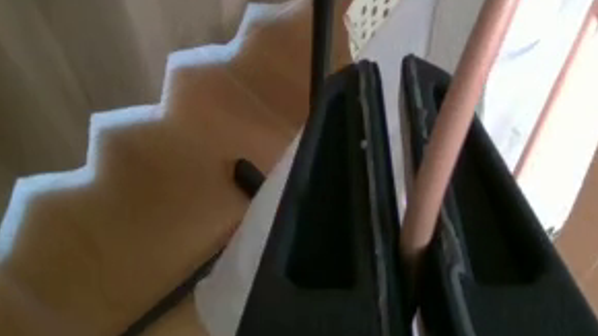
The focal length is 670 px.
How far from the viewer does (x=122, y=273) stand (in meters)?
1.16

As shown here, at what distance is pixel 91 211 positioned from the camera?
120.4 cm

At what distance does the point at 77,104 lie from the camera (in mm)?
1131

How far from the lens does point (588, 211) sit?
1.16m

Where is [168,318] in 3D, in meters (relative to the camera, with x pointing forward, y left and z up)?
(1.119, 0.209, -0.239)

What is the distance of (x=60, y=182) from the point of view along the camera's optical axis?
4.025ft

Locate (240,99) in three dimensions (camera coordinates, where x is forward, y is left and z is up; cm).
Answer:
(129.9, 11.2, 13.5)

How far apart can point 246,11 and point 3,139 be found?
47.4 cm

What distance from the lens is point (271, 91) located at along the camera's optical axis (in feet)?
4.28

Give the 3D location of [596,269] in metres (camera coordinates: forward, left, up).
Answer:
(1.102, -0.495, -0.166)

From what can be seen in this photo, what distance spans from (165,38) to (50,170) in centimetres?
31.4

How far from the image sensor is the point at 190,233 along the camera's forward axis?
46.66 inches

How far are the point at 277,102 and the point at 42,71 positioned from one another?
44.0 centimetres

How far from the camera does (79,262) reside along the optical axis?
1.16 m

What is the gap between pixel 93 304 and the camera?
3.720 ft

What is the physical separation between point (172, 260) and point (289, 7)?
55.0 centimetres
